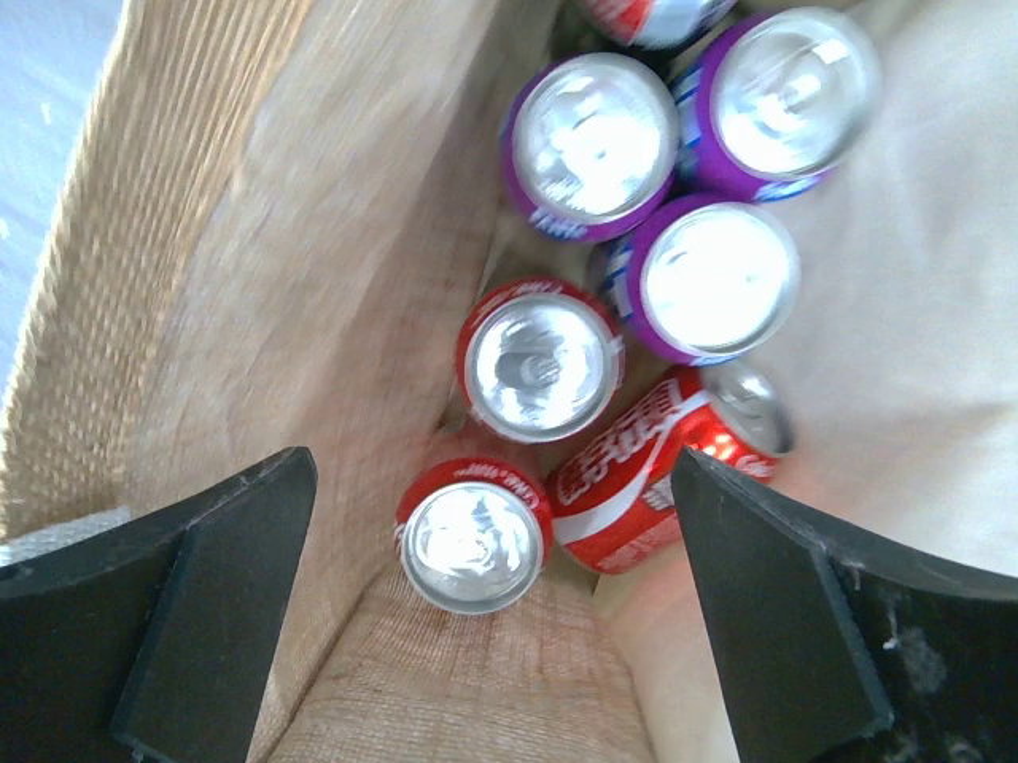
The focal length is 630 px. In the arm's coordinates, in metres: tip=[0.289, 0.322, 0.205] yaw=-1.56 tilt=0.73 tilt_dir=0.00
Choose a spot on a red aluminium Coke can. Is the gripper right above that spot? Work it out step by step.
Red aluminium Coke can: at (613, 501)
Spot straight below the gripper: (493, 404)
Error right in the picture ≈ 0.053 m
Error up in the picture ≈ -0.053 m
Picture right, in the arm's axes = (cos(yaw), sin(yaw)) = (cos(-1.56), sin(-1.56)) = (0.011, -1.000)
Picture up, in the arm's axes = (-sin(yaw), cos(yaw)) = (1.000, 0.011)
Move = error right × picture right + error up × picture up = 0.053 × (0.011, -1.000) + (-0.053) × (1.000, 0.011) = (-0.052, -0.054) m
Goal = tip + move = (0.289, 0.322) + (-0.052, -0.054) = (0.237, 0.268) m
Length of the move = √((-0.052)² + (-0.054)²) = 0.075 m
Lined up (within 0.02 m)? 0.075 ≥ 0.02, so no
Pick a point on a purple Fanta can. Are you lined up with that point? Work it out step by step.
Purple Fanta can: at (780, 94)
Spot straight below the gripper: (493, 404)
Error right in the picture ≈ 0.097 m
Error up in the picture ≈ 0.107 m
Picture right, in the arm's axes = (cos(yaw), sin(yaw)) = (cos(-1.56), sin(-1.56)) = (0.011, -1.000)
Picture up, in the arm's axes = (-sin(yaw), cos(yaw)) = (1.000, 0.011)
Move = error right × picture right + error up × picture up = 0.097 × (0.011, -1.000) + 0.107 × (1.000, 0.011) = (0.108, -0.096) m
Goal = tip + move = (0.289, 0.322) + (0.108, -0.096) = (0.397, 0.226) m
Length of the move = √(0.108² + (-0.096)²) = 0.144 m
Lined up (within 0.02 m)? 0.144 ≥ 0.02, so no
